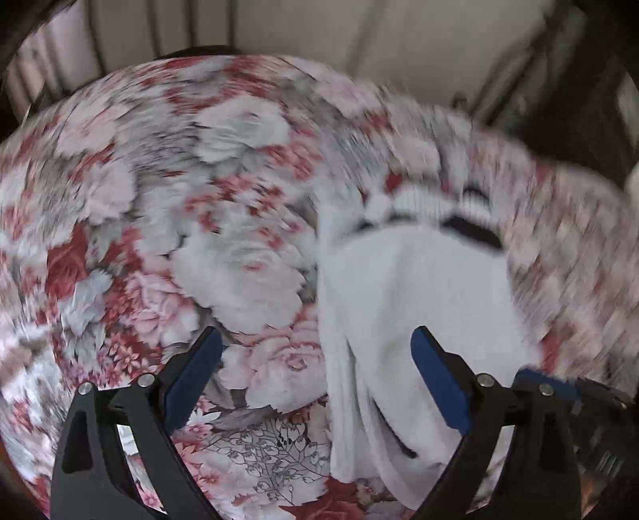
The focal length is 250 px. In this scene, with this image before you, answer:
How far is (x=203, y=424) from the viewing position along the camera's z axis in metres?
0.129

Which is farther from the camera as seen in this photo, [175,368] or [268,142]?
[268,142]

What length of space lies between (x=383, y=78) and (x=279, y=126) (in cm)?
55.3

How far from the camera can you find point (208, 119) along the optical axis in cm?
20.3

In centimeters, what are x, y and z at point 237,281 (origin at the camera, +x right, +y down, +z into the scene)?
(-5.7, 1.4, 17.3)

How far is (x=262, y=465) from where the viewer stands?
12.5 cm

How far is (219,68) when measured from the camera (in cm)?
20.9

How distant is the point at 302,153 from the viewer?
0.721 ft

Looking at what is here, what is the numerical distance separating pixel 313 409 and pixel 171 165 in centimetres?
23.8

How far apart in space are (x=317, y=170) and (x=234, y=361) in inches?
6.99

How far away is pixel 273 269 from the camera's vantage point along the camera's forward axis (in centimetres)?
18.3

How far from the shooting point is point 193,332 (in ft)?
0.501

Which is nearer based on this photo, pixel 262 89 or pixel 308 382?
pixel 308 382

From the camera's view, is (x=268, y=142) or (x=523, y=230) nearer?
(x=268, y=142)

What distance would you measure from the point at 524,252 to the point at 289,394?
32.8 centimetres

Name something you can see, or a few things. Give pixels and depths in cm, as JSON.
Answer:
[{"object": "floral bedspread", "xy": [140, 200], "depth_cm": 16.7}]

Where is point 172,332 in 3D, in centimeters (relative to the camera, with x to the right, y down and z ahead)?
(-10.2, 5.0, 14.8)

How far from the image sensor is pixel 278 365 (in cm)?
16.0
